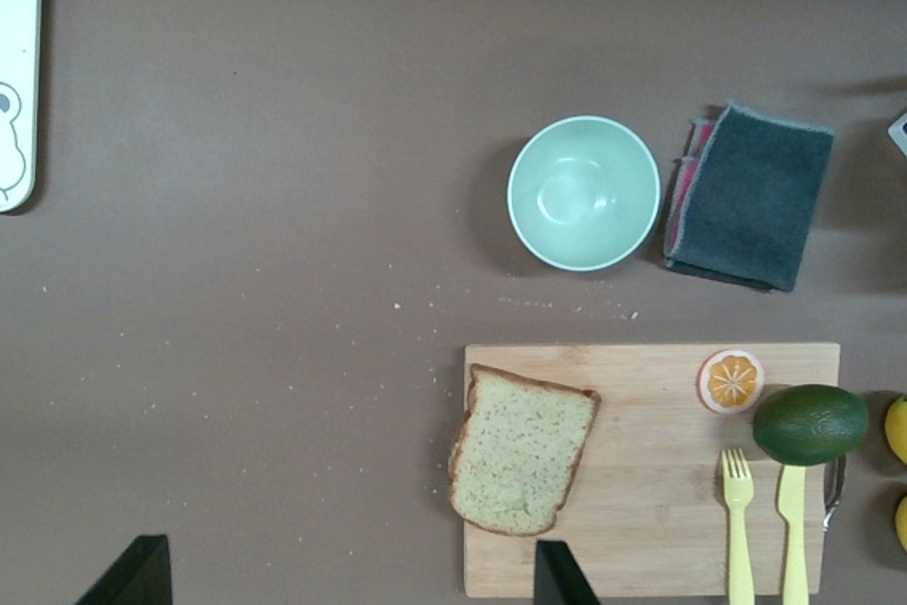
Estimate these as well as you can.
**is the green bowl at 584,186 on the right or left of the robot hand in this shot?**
Right

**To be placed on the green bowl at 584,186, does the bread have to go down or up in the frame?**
Up

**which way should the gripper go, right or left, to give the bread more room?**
Left

